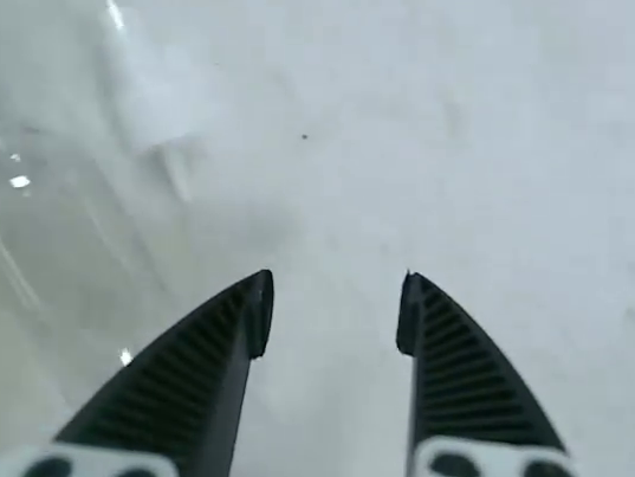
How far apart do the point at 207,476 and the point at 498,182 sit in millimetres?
127

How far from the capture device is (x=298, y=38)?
163mm

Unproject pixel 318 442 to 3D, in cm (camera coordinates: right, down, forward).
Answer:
(0.0, 7.5, 19.9)

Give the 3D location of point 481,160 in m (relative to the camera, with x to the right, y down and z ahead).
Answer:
(0.052, -0.025, 0.170)

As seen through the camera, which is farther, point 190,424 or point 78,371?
point 78,371

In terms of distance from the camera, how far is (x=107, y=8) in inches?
6.36

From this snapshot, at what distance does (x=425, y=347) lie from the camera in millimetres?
107

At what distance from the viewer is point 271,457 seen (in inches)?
7.91

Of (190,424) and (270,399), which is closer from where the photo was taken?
(190,424)

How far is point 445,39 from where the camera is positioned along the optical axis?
16.1cm

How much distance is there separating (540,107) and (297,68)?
0.076 metres

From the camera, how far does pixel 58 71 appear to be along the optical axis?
0.548 ft

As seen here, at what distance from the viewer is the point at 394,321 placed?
7.31 inches

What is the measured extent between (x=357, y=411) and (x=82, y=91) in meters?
0.143

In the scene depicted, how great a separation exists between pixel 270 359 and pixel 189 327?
82 millimetres

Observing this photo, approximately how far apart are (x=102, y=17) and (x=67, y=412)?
0.457ft

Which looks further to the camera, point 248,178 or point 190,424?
point 248,178

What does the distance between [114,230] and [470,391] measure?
0.432 ft

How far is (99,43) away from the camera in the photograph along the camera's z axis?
16.4 cm

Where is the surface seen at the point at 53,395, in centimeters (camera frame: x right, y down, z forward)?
(-9.7, 5.8, 19.7)

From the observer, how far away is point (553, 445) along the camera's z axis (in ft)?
0.269
